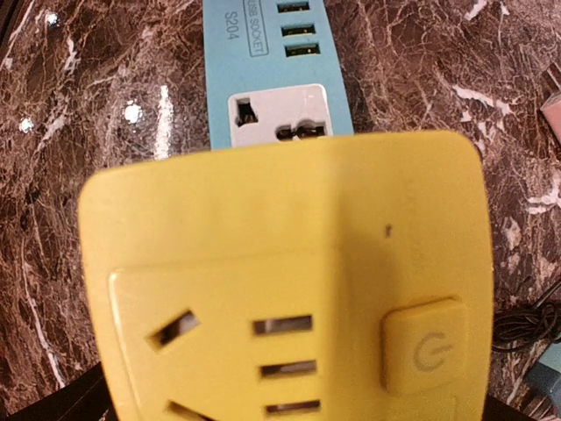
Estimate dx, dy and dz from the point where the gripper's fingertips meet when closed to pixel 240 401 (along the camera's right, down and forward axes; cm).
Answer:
(-0.5, -2.6, -5.9)

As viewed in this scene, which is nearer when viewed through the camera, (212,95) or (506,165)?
(212,95)

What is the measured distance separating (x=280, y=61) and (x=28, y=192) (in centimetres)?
15.6

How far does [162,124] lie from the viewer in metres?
0.131

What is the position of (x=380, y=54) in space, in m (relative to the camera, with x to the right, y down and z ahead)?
(0.053, -0.076, 0.127)

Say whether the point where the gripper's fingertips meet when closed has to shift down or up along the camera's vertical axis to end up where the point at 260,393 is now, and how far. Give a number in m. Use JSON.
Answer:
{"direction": "up", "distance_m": 0.028}

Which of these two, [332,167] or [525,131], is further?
[525,131]

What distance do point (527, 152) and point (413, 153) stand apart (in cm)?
14.8

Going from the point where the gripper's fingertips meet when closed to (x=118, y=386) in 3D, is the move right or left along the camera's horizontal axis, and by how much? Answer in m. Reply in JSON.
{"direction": "left", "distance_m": 0.022}

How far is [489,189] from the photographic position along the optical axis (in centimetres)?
12.0

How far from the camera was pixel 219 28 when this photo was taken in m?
0.100

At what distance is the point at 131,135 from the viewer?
5.21 inches

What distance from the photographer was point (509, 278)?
0.118 meters

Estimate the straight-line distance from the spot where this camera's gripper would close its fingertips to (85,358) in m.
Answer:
0.112

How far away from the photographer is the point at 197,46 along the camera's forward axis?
0.434 ft

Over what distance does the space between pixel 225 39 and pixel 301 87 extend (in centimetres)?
3.5

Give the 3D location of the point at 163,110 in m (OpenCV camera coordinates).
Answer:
(-0.052, -0.048, 0.132)

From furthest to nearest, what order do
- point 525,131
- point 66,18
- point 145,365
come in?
1. point 66,18
2. point 525,131
3. point 145,365

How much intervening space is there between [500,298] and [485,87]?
0.361 ft

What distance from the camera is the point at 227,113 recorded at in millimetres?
99

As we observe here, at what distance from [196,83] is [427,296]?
0.436 ft

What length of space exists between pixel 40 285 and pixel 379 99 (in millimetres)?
204

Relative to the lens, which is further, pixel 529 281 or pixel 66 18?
pixel 66 18

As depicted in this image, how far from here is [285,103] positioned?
0.320ft

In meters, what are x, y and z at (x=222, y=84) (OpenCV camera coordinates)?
(-0.018, -0.045, 0.099)

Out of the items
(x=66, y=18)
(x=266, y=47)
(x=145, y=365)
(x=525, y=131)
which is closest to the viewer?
(x=145, y=365)

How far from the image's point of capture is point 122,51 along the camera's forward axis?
0.135m
